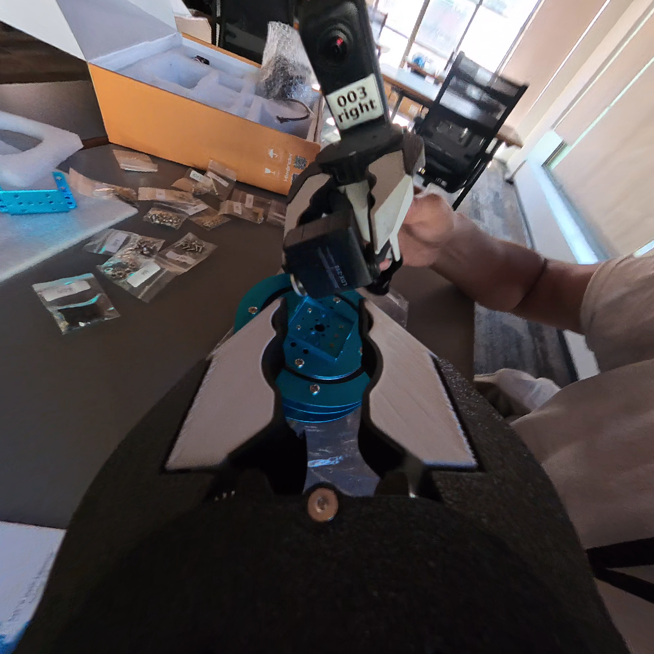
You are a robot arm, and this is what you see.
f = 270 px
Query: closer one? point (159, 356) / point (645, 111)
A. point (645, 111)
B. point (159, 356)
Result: B
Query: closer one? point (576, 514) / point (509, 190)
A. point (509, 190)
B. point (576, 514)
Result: B
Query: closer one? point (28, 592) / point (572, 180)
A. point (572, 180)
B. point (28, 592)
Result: B
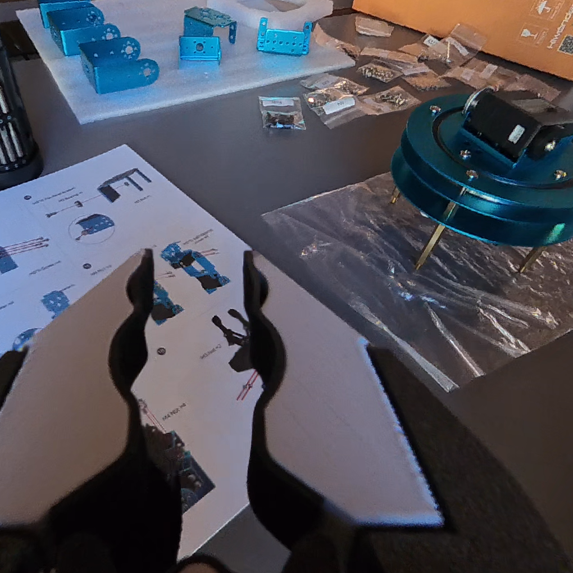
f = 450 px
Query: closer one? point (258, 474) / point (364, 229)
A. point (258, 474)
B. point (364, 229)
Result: A
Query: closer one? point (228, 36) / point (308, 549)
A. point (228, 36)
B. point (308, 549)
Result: B
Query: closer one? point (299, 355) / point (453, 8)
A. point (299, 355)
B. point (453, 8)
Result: A
